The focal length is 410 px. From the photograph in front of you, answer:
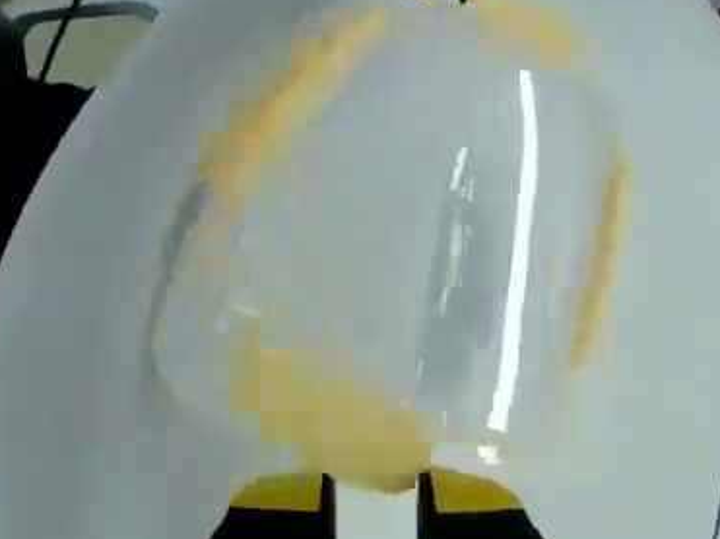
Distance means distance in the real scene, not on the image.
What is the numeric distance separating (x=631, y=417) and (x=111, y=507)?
12.16 inches

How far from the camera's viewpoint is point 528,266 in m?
0.23

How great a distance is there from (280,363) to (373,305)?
0.06 meters

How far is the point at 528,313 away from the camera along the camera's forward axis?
223 millimetres

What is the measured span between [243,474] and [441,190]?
0.19 meters

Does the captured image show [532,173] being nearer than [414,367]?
No

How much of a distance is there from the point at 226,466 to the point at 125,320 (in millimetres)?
86

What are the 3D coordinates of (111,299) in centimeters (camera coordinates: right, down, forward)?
(-12.7, 1.3, 18.1)

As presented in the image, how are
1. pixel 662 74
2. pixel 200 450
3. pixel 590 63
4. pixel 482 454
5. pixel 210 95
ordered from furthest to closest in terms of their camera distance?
pixel 662 74 → pixel 590 63 → pixel 210 95 → pixel 482 454 → pixel 200 450

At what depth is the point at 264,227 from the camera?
0.690ft

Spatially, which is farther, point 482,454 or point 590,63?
point 590,63

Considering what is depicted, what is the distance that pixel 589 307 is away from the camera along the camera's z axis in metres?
0.23

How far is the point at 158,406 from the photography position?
169 mm

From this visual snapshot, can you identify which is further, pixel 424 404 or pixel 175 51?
pixel 175 51

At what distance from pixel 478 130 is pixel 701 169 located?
31.1 centimetres

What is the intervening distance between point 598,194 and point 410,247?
0.544 feet

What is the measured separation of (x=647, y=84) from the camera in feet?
1.19

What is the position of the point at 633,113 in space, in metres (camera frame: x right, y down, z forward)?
(0.275, -0.165, 0.327)

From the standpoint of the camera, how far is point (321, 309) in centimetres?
20.2

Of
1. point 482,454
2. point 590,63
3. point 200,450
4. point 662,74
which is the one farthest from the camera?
point 662,74

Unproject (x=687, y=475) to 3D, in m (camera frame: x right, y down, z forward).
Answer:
(0.251, 0.155, 0.208)

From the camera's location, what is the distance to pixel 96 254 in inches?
7.32

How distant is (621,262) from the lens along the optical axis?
25.3 cm
